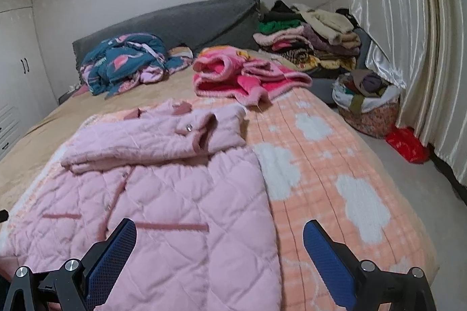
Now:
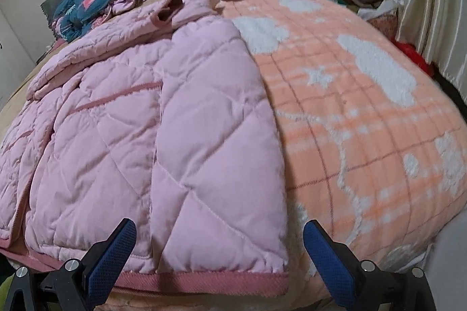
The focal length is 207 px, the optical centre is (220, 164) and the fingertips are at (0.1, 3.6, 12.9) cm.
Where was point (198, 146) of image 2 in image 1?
[238, 289]
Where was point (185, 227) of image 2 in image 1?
out of view
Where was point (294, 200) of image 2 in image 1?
out of view
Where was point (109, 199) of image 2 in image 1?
[179, 308]
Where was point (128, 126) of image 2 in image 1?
[187, 259]
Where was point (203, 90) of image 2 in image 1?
[239, 244]
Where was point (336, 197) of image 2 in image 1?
[308, 310]
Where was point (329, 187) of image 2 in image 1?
[305, 306]
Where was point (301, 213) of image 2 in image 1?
out of view
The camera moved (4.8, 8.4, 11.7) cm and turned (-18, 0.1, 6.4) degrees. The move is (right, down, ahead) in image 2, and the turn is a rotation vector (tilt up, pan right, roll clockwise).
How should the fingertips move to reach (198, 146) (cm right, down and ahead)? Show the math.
Match in image 1: (238, 289)
Lens distortion: too large to triangulate
Depth by eye ≈ 13.8 cm
Right of the camera = (x - centre x) * depth / focal length = (198 - 220) * 13.8 / 207 = -1.5 cm
Down from the camera = (y - centre y) * depth / focal length = (146 - 164) * 13.8 / 207 = -1.2 cm
From the fingertips = (right, down, depth) - fingertips = (-1.5, -1.2, 13.8) - (0.1, 3.6, 12.9) = (-1.6, -4.8, 0.9) cm
If I closed now, would that point be between the fingertips? no
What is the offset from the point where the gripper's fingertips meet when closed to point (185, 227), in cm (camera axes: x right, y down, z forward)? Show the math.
Match in image 1: out of view, so can't triangulate
Depth by eye ≈ 11.3 cm
Right of the camera ≈ -2.0 cm
Down from the camera ≈ 3.6 cm
From the fingertips = (right, down, depth) - fingertips = (-2.0, 3.6, 11.3) - (0.1, 3.6, 12.9) = (-2.1, 0.0, -1.6) cm
If I closed now, would that point be between the fingertips? maybe
